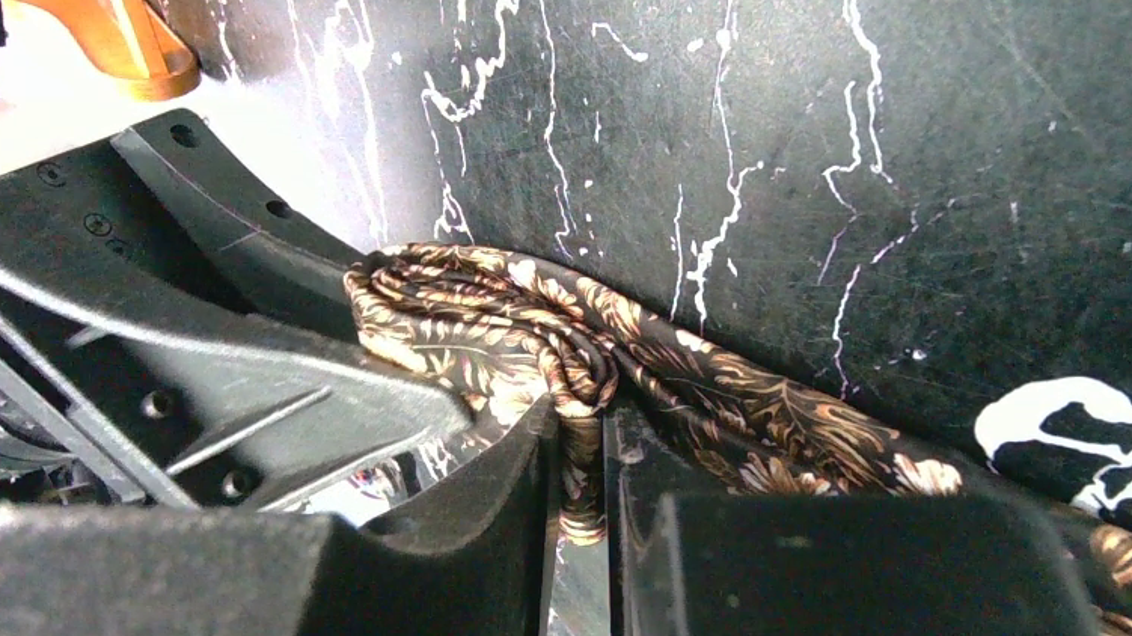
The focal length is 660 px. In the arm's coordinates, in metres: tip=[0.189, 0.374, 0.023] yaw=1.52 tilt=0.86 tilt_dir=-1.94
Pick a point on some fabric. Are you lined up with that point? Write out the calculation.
Fabric: pixel (481, 315)
Going straight down, the gripper lands at: (616, 383)
Error right in the image ≈ -0.025 m
Error up in the image ≈ 0.016 m
Image right, in the arm's axes = (cos(yaw), sin(yaw)) = (cos(1.52), sin(1.52)) = (0.051, 0.999)
Image up, in the arm's axes = (-sin(yaw), cos(yaw)) = (-0.999, 0.051)
Move = error right × image right + error up × image up = -0.025 × (0.051, 0.999) + 0.016 × (-0.999, 0.051) = (-0.017, -0.024) m
Target = tip + move = (0.189, 0.374) + (-0.017, -0.024) = (0.172, 0.350) m
Distance to move = √((-0.017)² + (-0.024)²) = 0.029 m
Lined up (within 0.02 m)? 0.029 ≥ 0.02, so no
